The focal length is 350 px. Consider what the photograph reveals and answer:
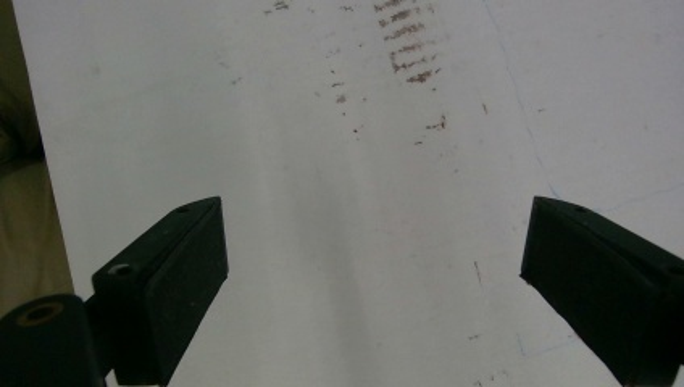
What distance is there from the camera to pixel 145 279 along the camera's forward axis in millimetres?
63

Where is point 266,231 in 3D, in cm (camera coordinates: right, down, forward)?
(-4.6, 2.4, 21.6)

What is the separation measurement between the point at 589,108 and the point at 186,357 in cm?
30.5

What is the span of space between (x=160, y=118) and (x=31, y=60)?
8.9cm

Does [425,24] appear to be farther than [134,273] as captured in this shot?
Yes

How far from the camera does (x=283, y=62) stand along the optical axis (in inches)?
8.94

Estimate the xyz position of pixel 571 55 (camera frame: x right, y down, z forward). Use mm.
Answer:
(159, -95, 240)

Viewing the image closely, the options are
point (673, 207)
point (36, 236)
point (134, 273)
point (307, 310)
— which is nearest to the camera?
point (134, 273)

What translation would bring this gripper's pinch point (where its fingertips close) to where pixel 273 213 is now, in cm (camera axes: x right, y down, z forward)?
(-5.1, 0.6, 10.5)

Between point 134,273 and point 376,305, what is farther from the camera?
point 376,305

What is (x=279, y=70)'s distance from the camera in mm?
226

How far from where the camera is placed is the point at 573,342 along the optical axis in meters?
0.220

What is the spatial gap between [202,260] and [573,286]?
0.284 feet

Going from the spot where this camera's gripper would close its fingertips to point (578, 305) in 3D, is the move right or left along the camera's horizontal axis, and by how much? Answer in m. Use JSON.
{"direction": "right", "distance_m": 0.045}

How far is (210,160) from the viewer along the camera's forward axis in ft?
0.717

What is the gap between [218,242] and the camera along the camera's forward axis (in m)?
0.093

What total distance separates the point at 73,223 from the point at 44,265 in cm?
15.9

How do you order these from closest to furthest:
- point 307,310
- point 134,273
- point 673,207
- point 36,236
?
point 134,273 → point 307,310 → point 673,207 → point 36,236

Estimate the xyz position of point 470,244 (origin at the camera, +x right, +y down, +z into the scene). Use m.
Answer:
(0.082, 0.033, 0.222)

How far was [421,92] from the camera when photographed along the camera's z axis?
230 millimetres

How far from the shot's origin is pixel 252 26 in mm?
228

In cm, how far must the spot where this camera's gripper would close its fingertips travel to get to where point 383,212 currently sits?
11.0

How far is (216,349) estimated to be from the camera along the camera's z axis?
0.682ft

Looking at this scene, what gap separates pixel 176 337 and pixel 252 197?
0.492 ft

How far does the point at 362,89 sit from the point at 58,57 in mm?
193

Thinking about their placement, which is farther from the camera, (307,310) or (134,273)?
(307,310)

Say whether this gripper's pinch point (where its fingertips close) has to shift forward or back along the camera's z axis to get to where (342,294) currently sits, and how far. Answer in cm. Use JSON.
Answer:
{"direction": "forward", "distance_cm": 10.2}
